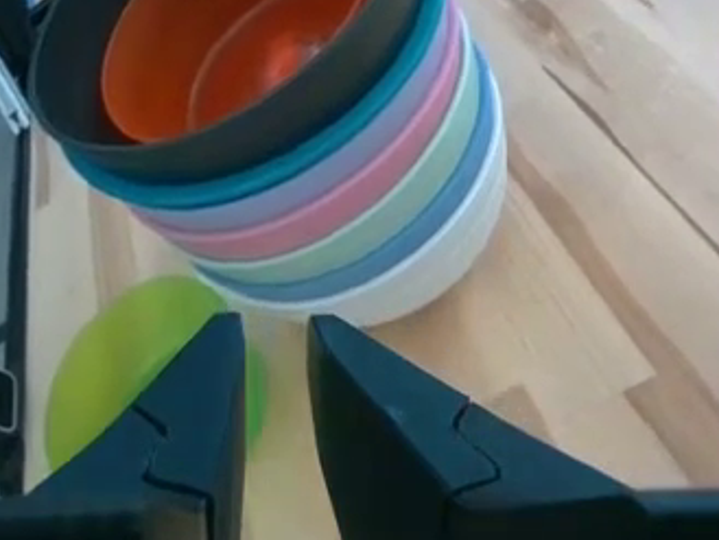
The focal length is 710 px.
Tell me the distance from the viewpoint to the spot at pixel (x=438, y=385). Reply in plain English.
About 8.6 centimeters.
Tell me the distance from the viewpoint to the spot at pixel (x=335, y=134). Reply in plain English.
About 21.5 centimeters.
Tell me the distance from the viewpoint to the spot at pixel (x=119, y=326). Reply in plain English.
About 38.0 centimeters.
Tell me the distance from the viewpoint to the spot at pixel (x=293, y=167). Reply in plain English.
About 21.5 centimeters.
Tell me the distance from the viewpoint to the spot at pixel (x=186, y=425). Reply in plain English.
About 6.9 centimeters.
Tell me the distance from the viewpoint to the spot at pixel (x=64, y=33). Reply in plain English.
About 25.8 centimeters.
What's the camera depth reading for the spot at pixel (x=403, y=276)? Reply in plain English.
27.6 centimeters.
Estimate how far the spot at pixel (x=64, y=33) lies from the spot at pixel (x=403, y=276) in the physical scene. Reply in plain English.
approx 16.1 centimeters
